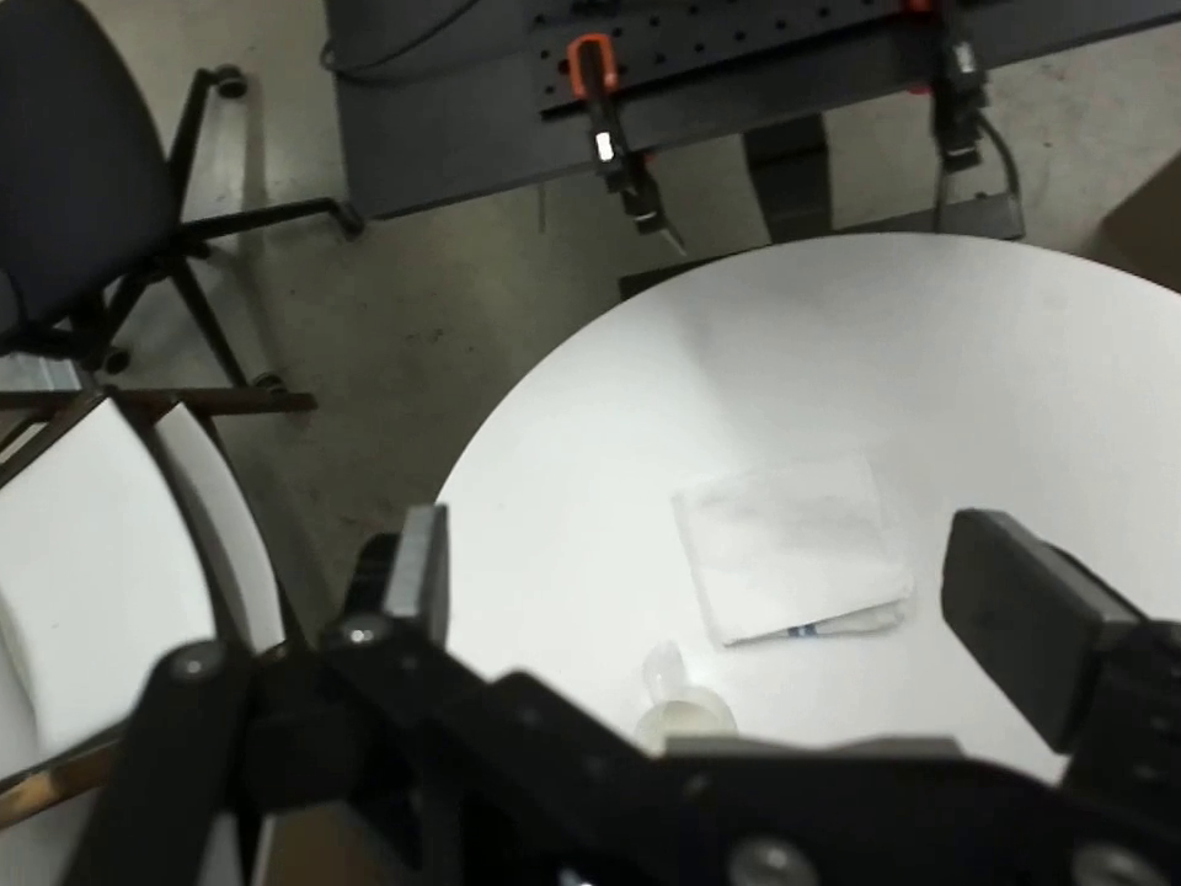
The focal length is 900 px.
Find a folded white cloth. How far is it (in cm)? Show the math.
Pixel: (794, 549)
Endpoints: (690, 567), (902, 538)
Span in the image = sqrt((902 - 690)^2 + (567 - 538)^2) = 214 px
Physical span ≈ 19.3 cm
Depth = focal length * physical span / span in the image = 900 * 19.3 / 214 = 81.2 cm
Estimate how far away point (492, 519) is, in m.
0.965
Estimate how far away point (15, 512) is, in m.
1.742
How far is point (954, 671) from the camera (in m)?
0.794
